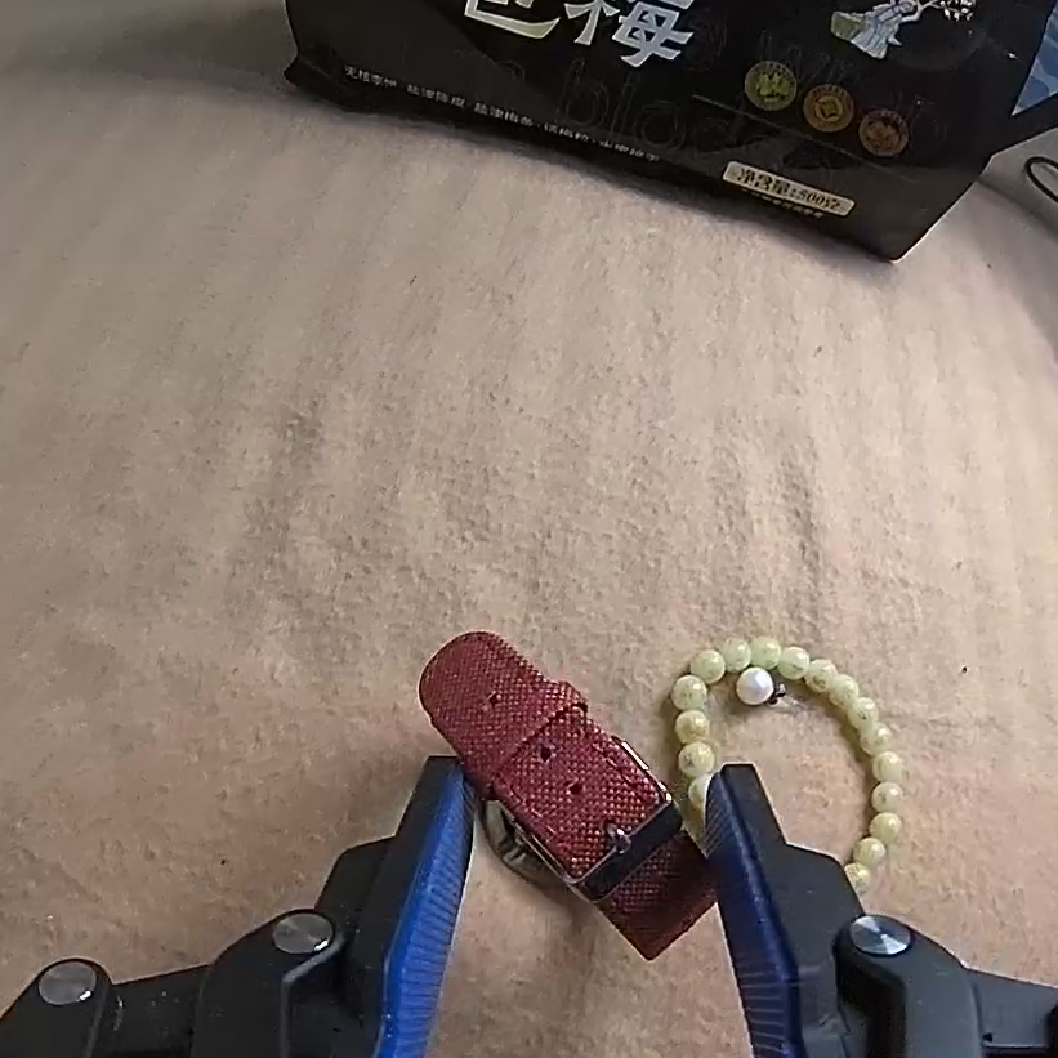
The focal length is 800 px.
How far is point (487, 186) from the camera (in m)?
0.22
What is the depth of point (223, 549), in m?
0.16
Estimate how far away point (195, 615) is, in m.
0.15
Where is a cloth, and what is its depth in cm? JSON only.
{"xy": [30, 492], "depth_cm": 15.2}
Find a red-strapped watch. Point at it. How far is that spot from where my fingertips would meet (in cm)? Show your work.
Where the fingertips would meet: at (578, 790), depth ~ 13.1 cm
Red-strapped watch: at (574, 807), depth ~ 11.8 cm
Forward = object depth - fingertip depth = 11.8 - 13.1 = -1.3 cm
Right of the fingertips ~ -0.1 cm
Down from the fingertips ~ 0.0 cm
Total distance = sqrt(forward**2 + right**2 + down**2) = sqrt((-1.3)**2 + (-0.1)**2 + 0.0**2) = 1.3 cm
